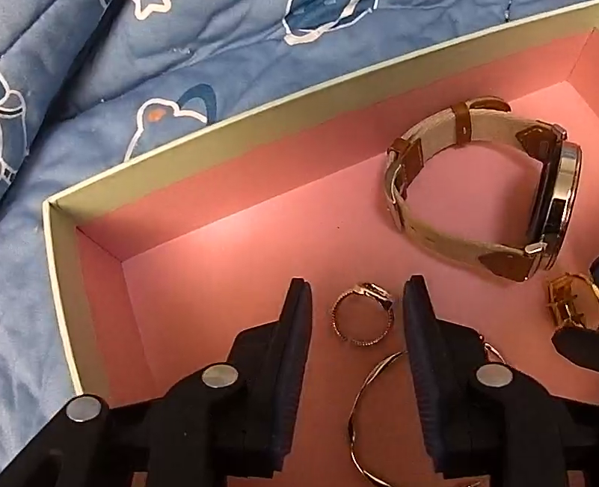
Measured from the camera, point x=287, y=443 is 0.079 m away.
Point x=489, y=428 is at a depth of 0.071 m.
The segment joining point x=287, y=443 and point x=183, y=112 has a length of 0.130 m.
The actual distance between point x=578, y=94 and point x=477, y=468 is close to 0.161 m.
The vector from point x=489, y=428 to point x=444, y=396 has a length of 0.011 m.
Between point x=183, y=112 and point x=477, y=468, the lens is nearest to point x=477, y=468.
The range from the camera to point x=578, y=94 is 0.160 m.
